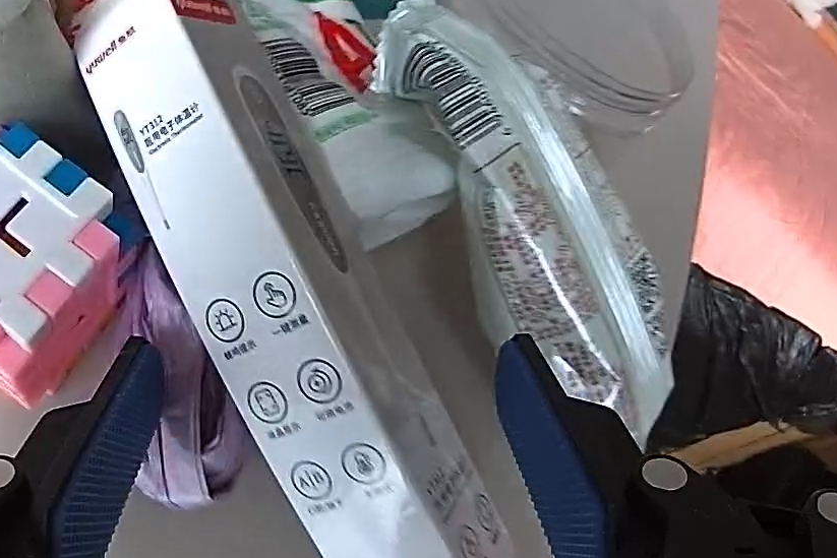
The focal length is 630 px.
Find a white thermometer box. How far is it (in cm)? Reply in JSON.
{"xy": [247, 218], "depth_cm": 10.5}
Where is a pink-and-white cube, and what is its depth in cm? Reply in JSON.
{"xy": [4, 241], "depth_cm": 9.8}
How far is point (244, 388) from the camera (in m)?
0.107
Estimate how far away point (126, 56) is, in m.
0.113
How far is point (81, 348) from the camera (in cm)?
12.2
